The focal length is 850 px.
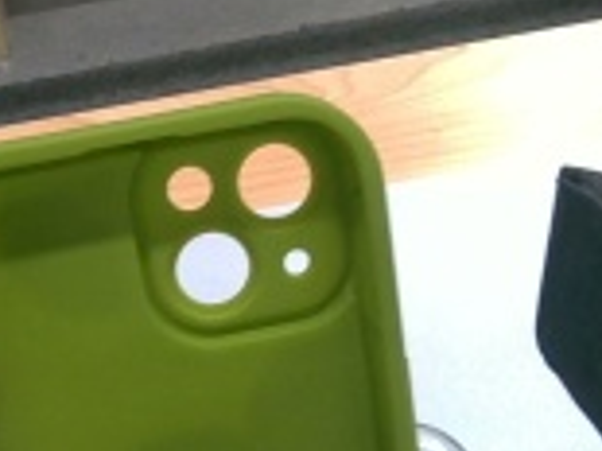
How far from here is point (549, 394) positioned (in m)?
0.256

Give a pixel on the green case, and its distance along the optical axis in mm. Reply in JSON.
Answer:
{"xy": [180, 406], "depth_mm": 145}

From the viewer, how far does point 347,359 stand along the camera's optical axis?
0.489ft

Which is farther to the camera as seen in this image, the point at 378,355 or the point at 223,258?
the point at 223,258

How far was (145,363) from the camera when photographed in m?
0.142

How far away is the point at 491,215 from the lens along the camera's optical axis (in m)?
0.302

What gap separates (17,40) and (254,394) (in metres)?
1.438

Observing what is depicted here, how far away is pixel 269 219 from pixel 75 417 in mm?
47

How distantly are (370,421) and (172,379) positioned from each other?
35mm

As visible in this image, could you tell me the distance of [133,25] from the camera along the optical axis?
1478mm

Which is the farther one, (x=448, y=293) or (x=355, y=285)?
(x=448, y=293)

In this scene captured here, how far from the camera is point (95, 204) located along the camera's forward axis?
13.3cm

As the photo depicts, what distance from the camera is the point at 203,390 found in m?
0.145

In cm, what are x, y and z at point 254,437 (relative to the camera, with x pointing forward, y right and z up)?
(14.9, -0.9, -3.6)

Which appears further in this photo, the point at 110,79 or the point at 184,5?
the point at 184,5

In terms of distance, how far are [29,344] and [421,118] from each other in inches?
10.21

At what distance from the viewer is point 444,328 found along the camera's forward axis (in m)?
0.270

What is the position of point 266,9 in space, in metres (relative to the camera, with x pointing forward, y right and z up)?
(1.519, -0.066, 0.391)
